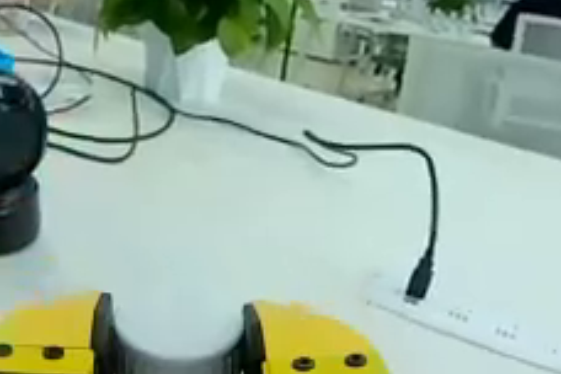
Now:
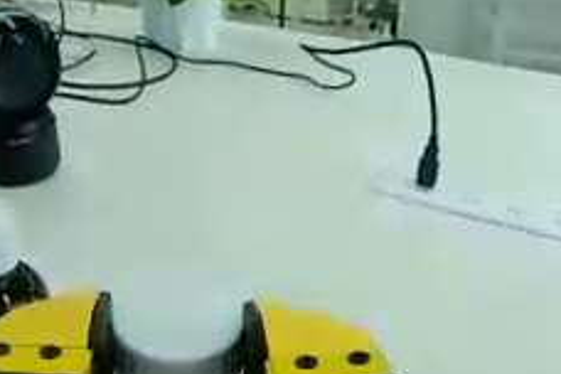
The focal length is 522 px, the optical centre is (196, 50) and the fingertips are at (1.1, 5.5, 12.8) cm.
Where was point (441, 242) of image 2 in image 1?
[427, 355]
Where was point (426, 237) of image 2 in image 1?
[413, 349]
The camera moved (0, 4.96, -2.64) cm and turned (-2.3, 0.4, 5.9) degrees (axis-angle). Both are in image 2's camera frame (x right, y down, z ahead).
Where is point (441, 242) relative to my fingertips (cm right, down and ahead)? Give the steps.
Same point in image 1: (427, 355)
Lens distortion: too large to triangulate
Depth ≈ 32.0 cm
Right of the camera ≈ 17.2 cm
Down from the camera ≈ 13.5 cm
Offset = (right, down, depth) - fingertips = (17.2, 13.5, 32.0) - (1.1, 5.5, 12.8) = (16.1, 8.0, 19.2) cm
If I closed now, would that point be between the fingertips? no
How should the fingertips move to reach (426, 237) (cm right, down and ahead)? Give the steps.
Same point in image 1: (413, 349)
Lens distortion: too large to triangulate
Depth ≈ 32.9 cm
Right of the camera ≈ 16.4 cm
Down from the camera ≈ 13.4 cm
Offset = (right, down, depth) - fingertips = (16.4, 13.4, 32.9) - (1.1, 5.5, 12.8) = (15.3, 7.9, 20.1) cm
If I closed now, would that point be between the fingertips? no
